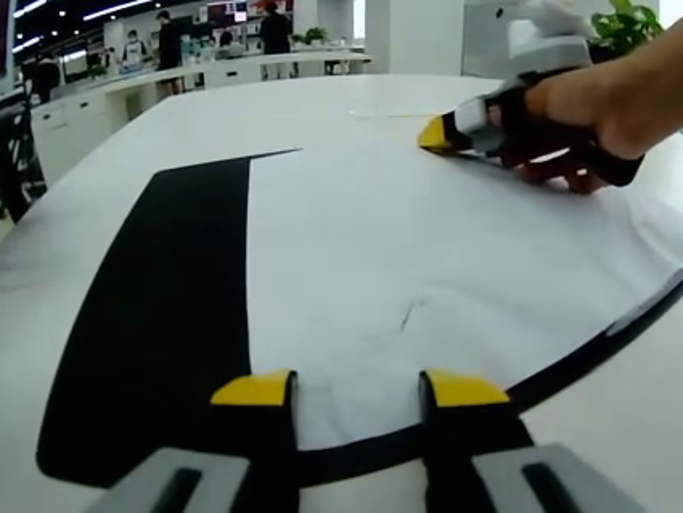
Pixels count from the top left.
Operator: What distance separates point (x=494, y=272) from the camera?
[1] 10cm
[2] 17cm
Robot: [2] 17cm
Operator: depth check: point (x=285, y=311) beyond point (x=251, y=394)?
[1] No
[2] Yes
Robot: [2] Yes
Operator: Point (x=494, y=272) and point (x=188, y=161): distance?
[1] 33cm
[2] 68cm
[3] 47cm
Robot: [1] 33cm
Operator: Need depth of point (x=606, y=351) from the camera.
[1] 7cm
[2] 12cm
[3] 22cm
Robot: [2] 12cm
